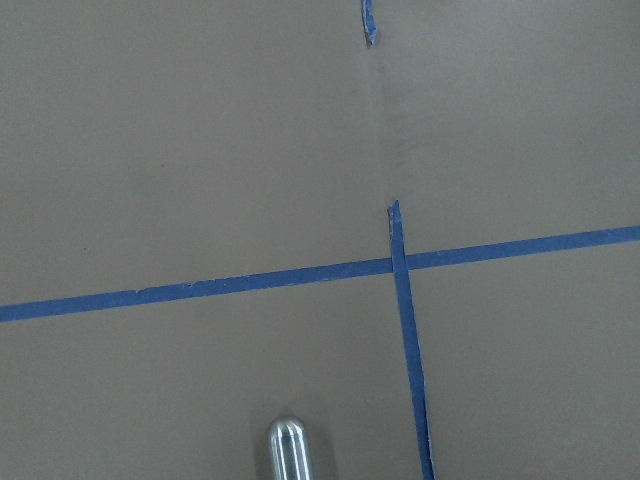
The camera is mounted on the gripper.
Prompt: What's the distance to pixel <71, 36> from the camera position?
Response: Somewhere near 30.2 cm.

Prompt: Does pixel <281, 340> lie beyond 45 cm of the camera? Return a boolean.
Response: False

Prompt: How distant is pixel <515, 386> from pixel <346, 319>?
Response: Approximately 11.6 cm.

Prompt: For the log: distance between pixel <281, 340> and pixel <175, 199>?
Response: About 11.2 cm, straight-line.

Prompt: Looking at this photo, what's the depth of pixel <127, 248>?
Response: 29.3 cm or so.

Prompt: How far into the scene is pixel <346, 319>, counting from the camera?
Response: About 29.5 cm from the camera.

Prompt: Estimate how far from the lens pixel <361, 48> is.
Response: 31.1 cm from the camera.

